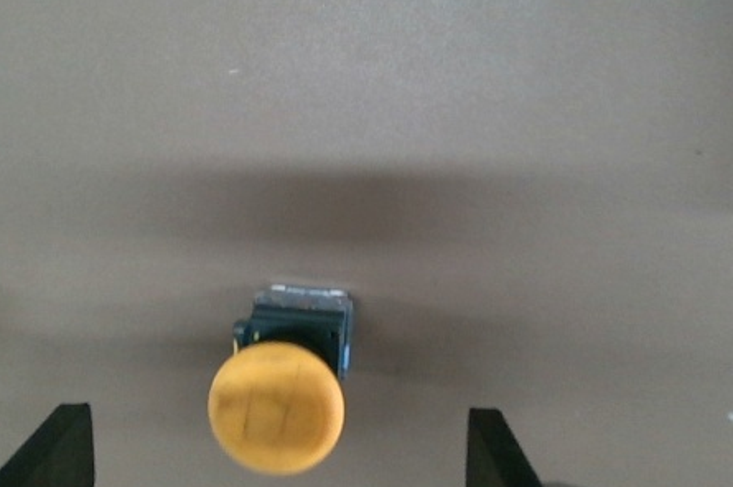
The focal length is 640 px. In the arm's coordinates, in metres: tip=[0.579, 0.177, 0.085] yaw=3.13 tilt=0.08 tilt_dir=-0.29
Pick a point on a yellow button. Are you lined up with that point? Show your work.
Yellow button: pixel (275, 400)
Where the gripper would land: (293, 402)
Gap right in the picture ~ -0.005 m
Gap up in the picture ~ 0.001 m
Picture right, in the arm's axes = (cos(yaw), sin(yaw)) = (cos(3.13), sin(3.13)) = (-1.000, 0.012)
Picture up, in the arm's axes = (-sin(yaw), cos(yaw)) = (-0.012, -1.000)
Move = gap right * picture right + gap up * picture up = -0.005 * (-1.000, 0.012) + 0.001 * (-0.012, -1.000) = (0.005, -0.001) m
Goal = tip + move = (0.579, 0.177) + (0.005, -0.001) = (0.584, 0.176) m
Length of the move = sqrt(0.005**2 + (-0.001)**2) = 0.005 m
Lined up (within 0.02 m)? 0.005 < 0.02, so yes
